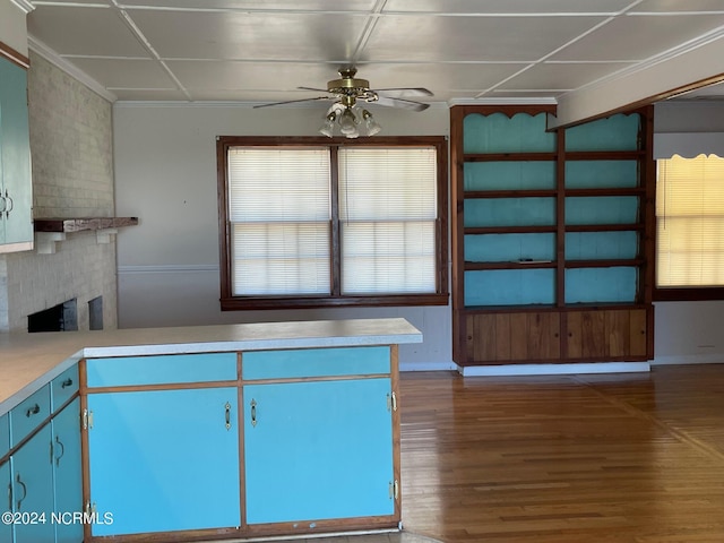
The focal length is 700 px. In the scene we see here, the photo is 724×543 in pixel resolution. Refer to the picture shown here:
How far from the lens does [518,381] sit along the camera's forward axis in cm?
648

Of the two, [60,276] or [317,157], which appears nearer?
[60,276]

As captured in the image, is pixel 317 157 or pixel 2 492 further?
pixel 317 157

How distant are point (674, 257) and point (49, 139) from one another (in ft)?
19.4

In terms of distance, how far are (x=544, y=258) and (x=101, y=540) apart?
504cm

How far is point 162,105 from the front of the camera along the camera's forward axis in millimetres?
6469

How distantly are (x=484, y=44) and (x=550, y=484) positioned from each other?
2.67m

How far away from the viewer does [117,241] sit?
6461mm

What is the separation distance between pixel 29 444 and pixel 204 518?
959 millimetres

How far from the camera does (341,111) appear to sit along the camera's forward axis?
14.8ft

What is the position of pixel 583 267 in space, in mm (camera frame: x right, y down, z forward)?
(2198, -39, 6934)

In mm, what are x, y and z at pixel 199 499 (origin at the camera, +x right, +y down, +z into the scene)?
(-749, 1052, 3221)

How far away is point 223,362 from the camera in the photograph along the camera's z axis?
3193 mm

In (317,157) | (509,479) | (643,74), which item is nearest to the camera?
(509,479)

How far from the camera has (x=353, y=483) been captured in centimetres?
334

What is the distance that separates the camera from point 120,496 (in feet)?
10.4

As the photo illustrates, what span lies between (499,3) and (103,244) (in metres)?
3.97

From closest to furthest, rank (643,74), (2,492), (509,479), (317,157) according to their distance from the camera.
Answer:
(2,492), (509,479), (643,74), (317,157)

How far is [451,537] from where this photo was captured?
3.37 metres

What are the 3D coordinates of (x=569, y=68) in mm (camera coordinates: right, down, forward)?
(1528, -1495, 5137)

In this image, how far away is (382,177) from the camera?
6.78 meters

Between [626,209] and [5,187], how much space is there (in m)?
5.75

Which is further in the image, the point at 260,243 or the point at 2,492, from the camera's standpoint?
the point at 260,243
